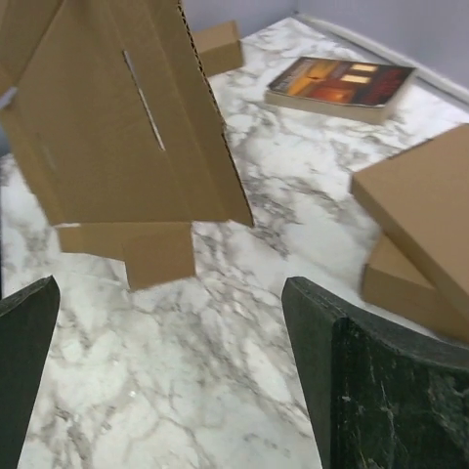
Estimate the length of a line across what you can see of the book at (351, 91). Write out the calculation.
Physical span ≈ 20.5 cm
Endpoints: (270, 83), (400, 96)
Apparent span = sqrt((400 - 270)^2 + (96 - 83)^2) = 131 px
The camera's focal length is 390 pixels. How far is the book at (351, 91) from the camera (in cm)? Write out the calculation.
Depth = focal length * physical span / apparent span = 390 * 20.5 / 131 = 61.0 cm
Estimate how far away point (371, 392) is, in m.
0.08
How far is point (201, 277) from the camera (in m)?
0.48
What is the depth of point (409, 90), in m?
0.58
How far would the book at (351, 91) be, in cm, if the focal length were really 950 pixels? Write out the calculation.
Depth = focal length * physical span / apparent span = 950 * 20.5 / 131 = 148.7 cm
